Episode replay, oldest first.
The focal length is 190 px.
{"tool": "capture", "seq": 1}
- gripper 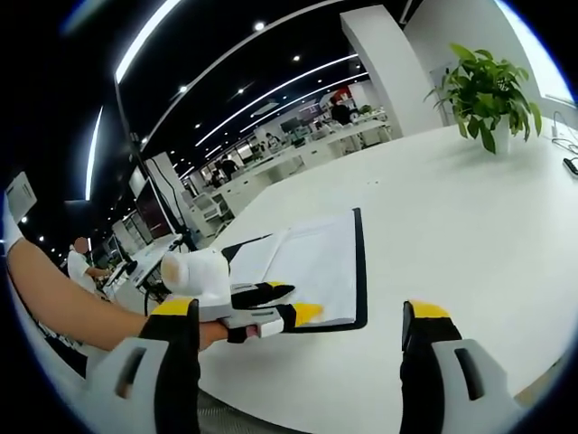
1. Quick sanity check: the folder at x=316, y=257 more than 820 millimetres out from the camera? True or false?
false
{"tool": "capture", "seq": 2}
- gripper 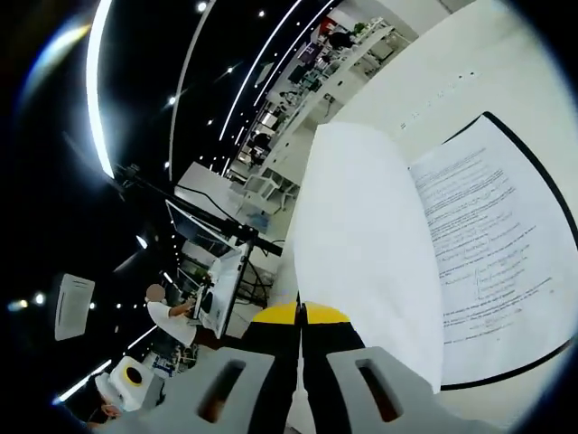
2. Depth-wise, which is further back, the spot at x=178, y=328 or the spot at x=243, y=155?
the spot at x=243, y=155
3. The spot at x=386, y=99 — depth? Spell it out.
four hundred sixty-two millimetres
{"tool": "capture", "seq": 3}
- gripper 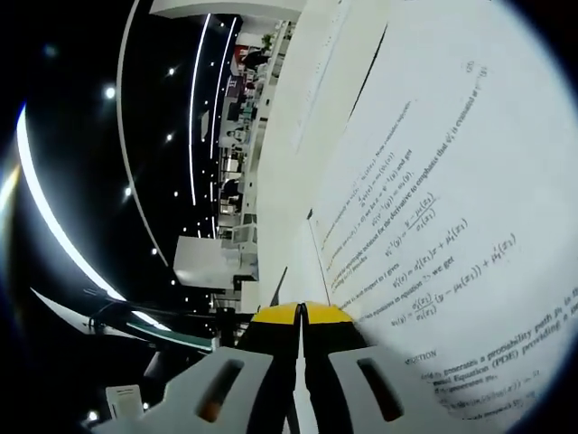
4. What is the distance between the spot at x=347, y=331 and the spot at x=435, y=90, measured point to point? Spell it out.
one hundred eleven millimetres
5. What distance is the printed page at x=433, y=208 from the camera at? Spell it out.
fifty-three millimetres
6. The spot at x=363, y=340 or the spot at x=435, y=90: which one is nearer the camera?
the spot at x=435, y=90
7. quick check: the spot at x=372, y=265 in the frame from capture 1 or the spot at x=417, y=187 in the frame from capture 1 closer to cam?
the spot at x=372, y=265 in the frame from capture 1
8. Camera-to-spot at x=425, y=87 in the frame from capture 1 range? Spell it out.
one thousand seven hundred twenty-six millimetres
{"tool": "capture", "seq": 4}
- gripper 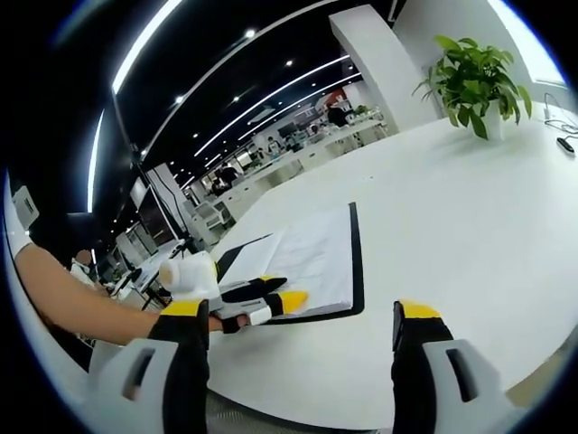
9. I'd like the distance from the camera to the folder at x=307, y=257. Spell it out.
three hundred sixty millimetres
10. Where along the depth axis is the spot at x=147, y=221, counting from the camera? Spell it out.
six hundred ninety millimetres
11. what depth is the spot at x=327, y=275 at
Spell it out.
two hundred eighty-seven millimetres
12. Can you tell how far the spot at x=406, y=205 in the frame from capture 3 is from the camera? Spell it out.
sixty-five millimetres
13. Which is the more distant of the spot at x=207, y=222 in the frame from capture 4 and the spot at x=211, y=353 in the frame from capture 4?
the spot at x=207, y=222 in the frame from capture 4
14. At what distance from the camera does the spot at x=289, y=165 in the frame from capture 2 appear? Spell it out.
two thousand six hundred twenty-six millimetres
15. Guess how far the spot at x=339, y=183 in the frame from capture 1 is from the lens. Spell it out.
six hundred ninety-three millimetres
